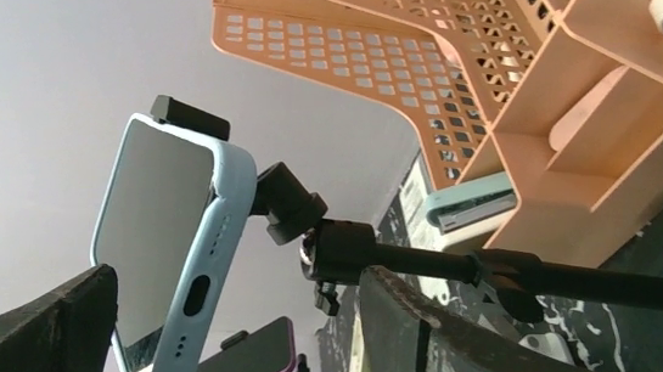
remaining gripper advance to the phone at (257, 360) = 5.6 inches.
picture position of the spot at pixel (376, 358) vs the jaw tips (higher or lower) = Lower.
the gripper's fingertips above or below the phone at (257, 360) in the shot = Above.
